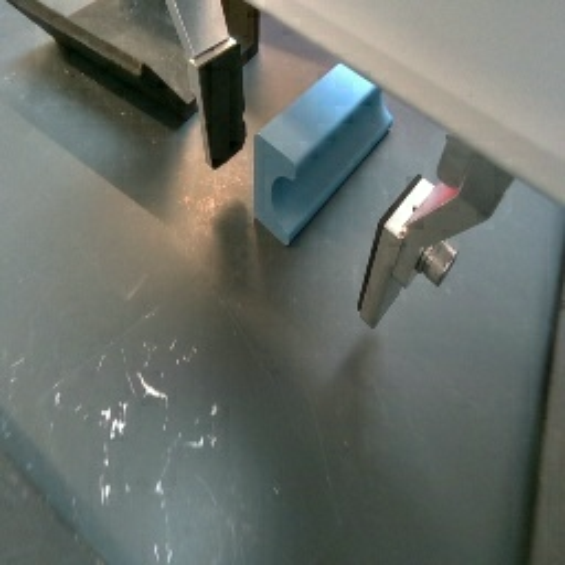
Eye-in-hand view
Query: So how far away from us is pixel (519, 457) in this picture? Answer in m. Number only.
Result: 0.127
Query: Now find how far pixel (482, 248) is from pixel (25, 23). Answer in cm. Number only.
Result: 31.9
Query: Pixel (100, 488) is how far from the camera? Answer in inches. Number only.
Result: 4.6
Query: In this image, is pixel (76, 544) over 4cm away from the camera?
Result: Yes.
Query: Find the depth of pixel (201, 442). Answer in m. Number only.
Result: 0.124
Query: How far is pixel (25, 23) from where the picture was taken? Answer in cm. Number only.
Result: 24.5
